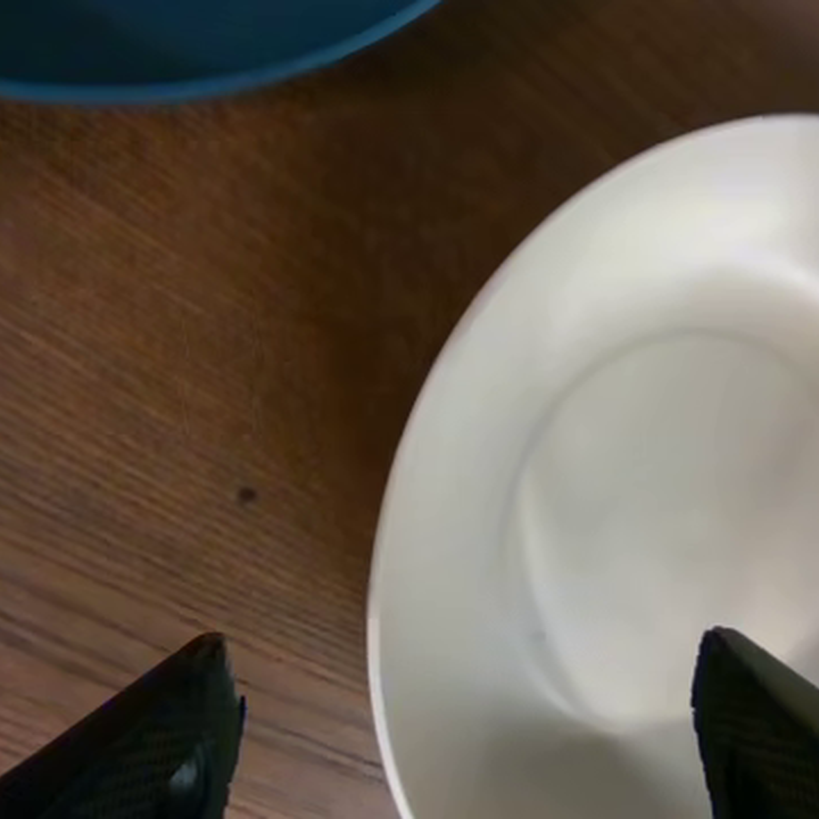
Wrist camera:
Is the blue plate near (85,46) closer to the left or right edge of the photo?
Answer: left
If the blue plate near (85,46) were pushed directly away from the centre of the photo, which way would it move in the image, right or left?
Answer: left
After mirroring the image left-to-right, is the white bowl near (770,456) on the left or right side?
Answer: left
